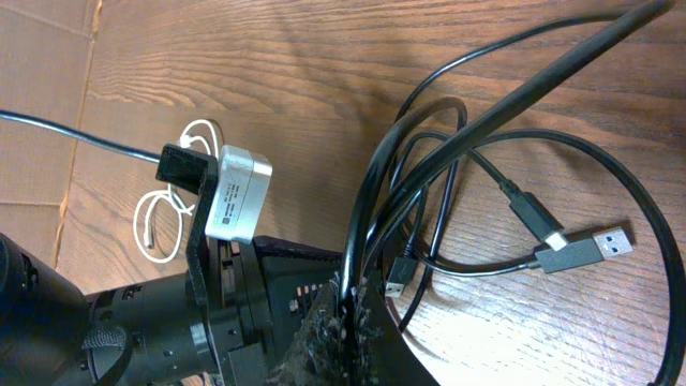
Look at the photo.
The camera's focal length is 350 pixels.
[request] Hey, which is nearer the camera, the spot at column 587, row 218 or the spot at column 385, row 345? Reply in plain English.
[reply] Pretty sure it's the spot at column 385, row 345.
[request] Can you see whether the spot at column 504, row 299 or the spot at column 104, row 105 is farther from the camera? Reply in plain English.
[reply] Probably the spot at column 104, row 105.
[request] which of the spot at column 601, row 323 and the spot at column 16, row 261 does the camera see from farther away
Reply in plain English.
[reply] My answer is the spot at column 601, row 323.
